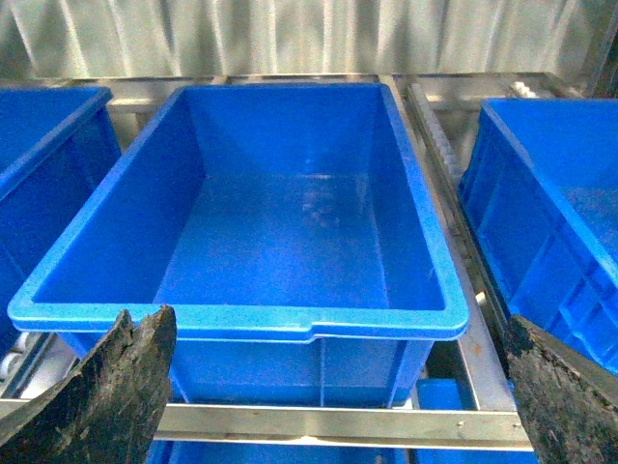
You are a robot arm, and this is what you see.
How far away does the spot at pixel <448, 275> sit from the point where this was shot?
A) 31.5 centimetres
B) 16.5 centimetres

A

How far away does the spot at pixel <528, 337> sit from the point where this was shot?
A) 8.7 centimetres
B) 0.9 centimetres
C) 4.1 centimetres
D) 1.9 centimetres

A

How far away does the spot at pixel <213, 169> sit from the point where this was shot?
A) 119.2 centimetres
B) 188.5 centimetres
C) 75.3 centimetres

C

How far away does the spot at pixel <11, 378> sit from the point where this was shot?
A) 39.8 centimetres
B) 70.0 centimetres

A

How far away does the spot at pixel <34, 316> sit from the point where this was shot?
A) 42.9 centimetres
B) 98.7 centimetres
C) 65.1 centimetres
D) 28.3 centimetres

D

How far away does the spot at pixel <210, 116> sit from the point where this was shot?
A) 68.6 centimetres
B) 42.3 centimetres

A

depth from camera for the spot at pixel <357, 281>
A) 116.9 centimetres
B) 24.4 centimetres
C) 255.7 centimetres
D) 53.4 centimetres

D

